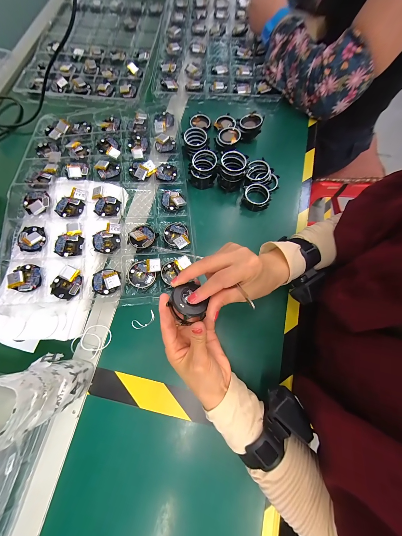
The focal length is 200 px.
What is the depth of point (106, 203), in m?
0.35
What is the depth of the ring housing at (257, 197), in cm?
37.9
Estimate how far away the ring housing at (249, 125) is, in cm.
42.1
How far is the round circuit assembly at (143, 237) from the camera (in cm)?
34.1
